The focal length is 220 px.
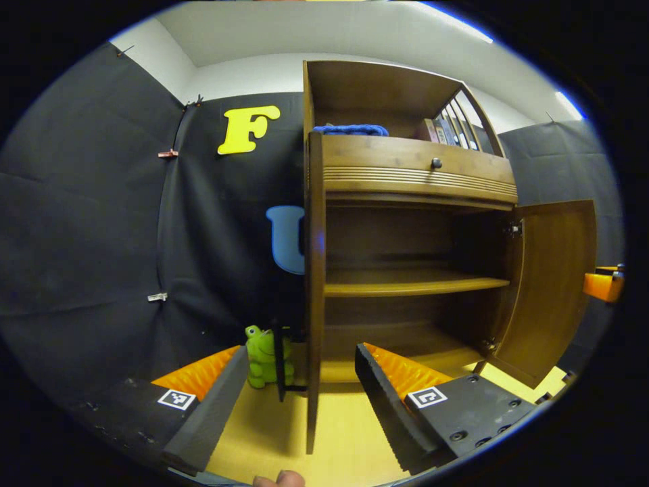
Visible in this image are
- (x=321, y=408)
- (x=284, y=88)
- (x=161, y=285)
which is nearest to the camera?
(x=321, y=408)

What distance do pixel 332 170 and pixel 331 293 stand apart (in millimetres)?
292

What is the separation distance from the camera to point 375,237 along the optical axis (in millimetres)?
766

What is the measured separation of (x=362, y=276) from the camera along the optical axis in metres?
0.59

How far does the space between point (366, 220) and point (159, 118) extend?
3.520 ft

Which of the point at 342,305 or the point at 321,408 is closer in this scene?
the point at 321,408

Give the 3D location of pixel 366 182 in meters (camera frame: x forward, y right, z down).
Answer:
(0.430, 0.089, -0.142)

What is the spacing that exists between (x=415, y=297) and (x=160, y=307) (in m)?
1.06

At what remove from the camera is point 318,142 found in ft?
0.50

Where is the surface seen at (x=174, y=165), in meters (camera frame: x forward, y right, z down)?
(0.770, -0.688, -0.426)

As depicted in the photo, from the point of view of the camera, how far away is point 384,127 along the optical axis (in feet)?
2.69

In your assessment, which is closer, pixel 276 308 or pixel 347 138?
pixel 347 138

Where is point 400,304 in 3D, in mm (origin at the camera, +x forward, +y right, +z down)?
(784, 304, 268)

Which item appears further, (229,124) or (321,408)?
(229,124)

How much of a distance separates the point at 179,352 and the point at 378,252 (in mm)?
1040

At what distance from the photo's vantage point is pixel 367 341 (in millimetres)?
673

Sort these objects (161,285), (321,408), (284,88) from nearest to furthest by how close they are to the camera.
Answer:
(321,408) → (161,285) → (284,88)

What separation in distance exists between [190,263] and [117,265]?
1.152ft

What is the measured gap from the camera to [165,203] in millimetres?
747

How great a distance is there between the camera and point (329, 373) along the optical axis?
483 mm

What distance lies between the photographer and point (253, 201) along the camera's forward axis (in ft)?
2.79

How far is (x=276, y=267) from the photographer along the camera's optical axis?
865 millimetres

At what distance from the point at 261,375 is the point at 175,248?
689mm
